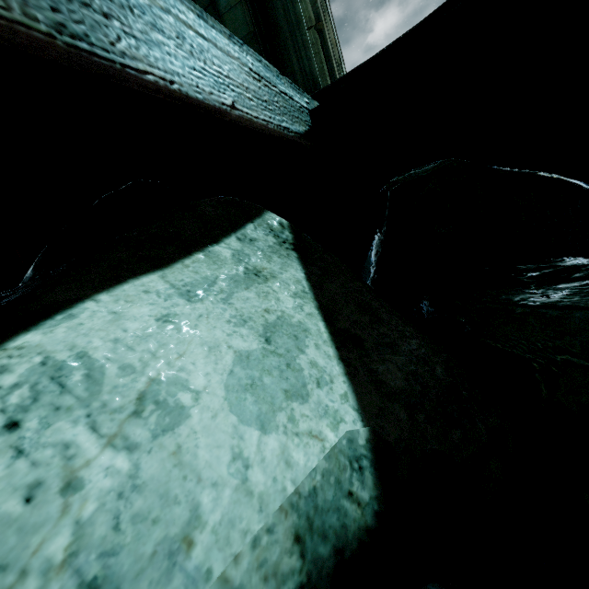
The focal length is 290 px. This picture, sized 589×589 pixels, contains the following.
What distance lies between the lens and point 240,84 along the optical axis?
1.91 meters

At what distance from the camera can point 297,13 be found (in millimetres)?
4055

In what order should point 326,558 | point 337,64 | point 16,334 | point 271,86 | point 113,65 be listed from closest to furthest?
point 326,558, point 16,334, point 113,65, point 271,86, point 337,64

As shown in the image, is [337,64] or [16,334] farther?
[337,64]

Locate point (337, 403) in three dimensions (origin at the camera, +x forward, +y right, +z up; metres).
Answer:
(1.09, 0.16, -0.40)

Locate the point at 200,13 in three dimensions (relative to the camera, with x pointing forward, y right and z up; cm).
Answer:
(165, -53, 157)

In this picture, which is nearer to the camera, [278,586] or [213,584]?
[213,584]

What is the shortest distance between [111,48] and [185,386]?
1247 millimetres

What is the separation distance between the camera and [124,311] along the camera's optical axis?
1.06 m

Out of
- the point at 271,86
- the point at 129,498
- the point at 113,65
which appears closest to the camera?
the point at 129,498

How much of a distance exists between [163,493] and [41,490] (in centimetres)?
23

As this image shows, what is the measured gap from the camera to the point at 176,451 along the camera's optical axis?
73cm

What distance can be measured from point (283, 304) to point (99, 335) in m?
0.79

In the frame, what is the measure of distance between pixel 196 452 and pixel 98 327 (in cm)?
54

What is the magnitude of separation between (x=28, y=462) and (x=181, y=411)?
0.32 meters

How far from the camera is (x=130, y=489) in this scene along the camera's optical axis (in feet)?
2.09

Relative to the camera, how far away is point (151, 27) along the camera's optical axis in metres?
1.29

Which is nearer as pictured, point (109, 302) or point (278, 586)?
point (278, 586)

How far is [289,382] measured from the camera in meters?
1.07

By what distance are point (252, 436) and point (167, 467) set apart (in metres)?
0.24

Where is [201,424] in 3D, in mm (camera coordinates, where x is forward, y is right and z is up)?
(807, -256, -357)

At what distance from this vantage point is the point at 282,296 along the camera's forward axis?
153 cm

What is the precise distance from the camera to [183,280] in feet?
4.47
